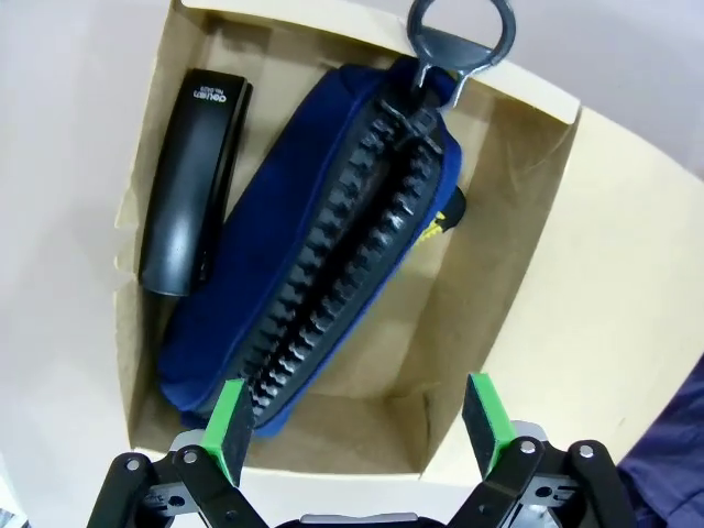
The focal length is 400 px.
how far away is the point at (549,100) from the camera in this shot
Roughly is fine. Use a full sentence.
Looking through the camera, the point at (549,100) is about 16 centimetres away.

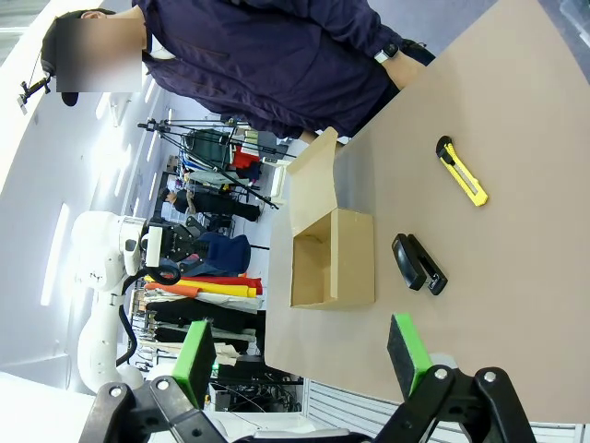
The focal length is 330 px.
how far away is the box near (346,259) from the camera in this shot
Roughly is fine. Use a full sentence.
Looking through the camera, the box near (346,259) is about 62 centimetres away.

